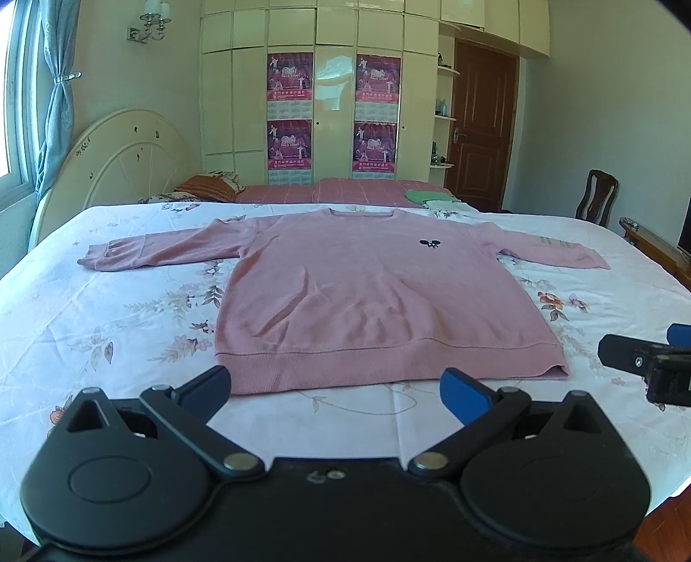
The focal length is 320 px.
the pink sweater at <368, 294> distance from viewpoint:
0.47 meters
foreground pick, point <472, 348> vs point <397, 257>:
Point <472, 348>
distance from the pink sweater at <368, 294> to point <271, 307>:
0.14 meters
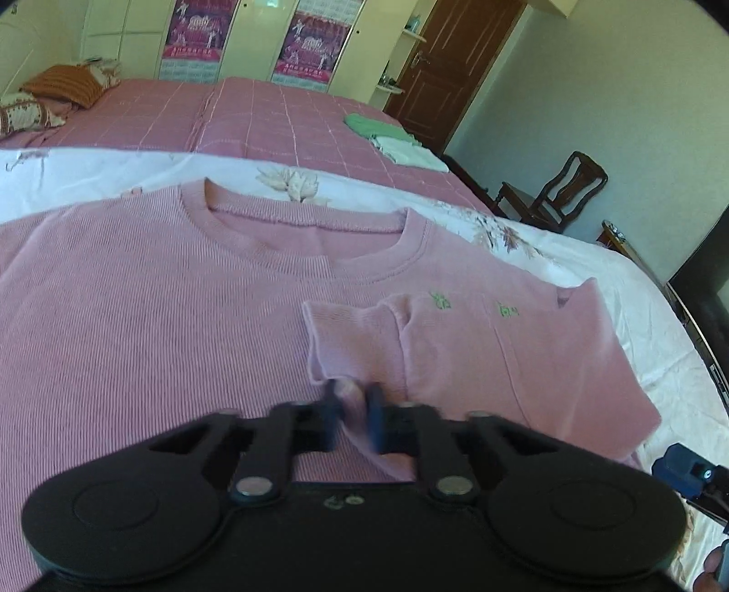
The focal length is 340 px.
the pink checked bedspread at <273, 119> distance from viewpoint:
1.05 meters
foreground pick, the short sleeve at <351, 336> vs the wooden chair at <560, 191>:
The short sleeve
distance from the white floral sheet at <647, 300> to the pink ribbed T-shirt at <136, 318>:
0.80 meters
